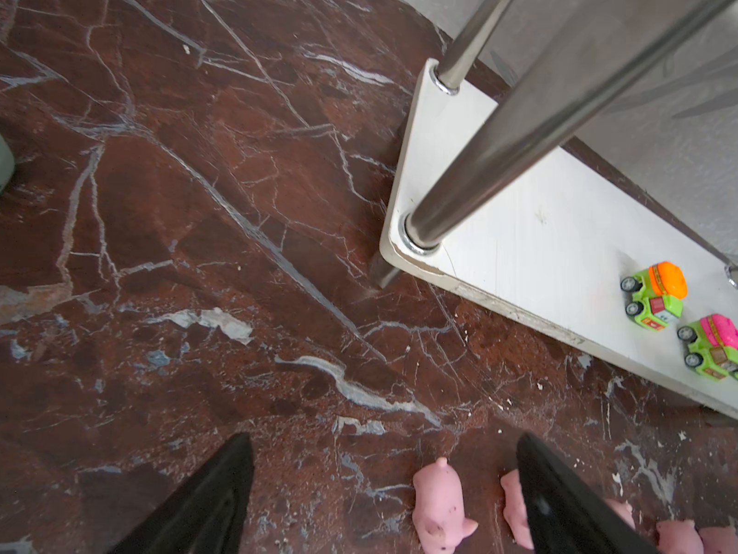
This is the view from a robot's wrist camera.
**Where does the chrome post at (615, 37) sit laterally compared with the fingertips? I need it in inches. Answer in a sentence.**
Measured sideways from the fingers, the position of the chrome post at (615, 37) is 2.7 inches right.

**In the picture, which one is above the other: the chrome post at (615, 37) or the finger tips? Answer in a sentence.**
In the picture, the chrome post at (615, 37) is above the finger tips.

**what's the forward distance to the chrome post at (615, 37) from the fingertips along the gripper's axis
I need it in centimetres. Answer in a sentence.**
The fingertips would draw level with the chrome post at (615, 37) after a forward move of 4.8 centimetres.

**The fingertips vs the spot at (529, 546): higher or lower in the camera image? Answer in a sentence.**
The fingertips are higher in the camera image.

